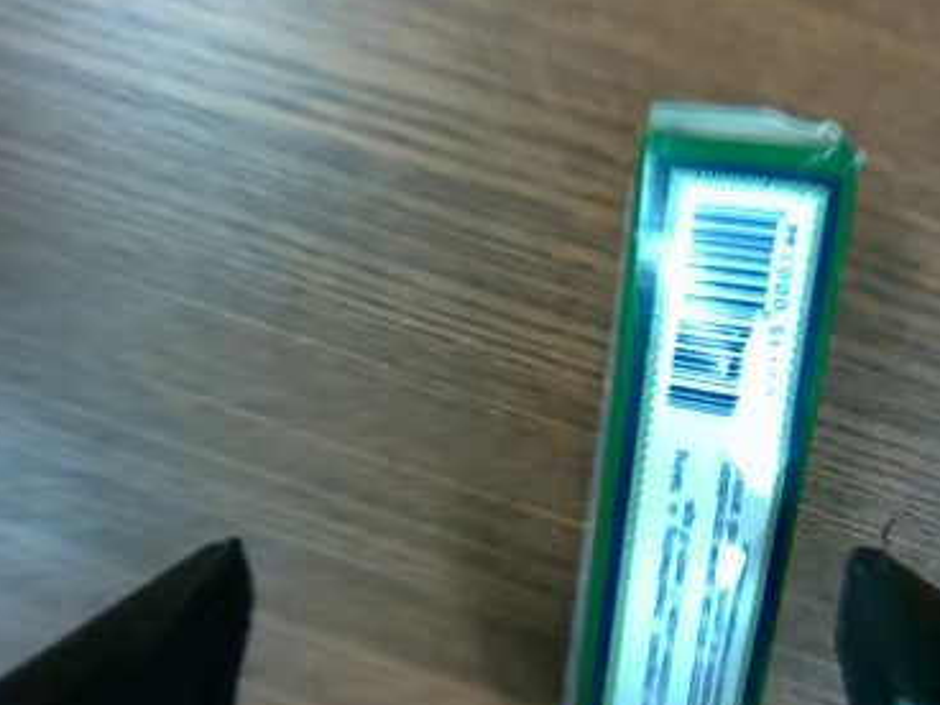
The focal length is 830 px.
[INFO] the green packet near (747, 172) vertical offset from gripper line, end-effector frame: 46 millimetres up
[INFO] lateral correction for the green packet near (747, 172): right
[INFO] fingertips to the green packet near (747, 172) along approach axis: 11 millimetres
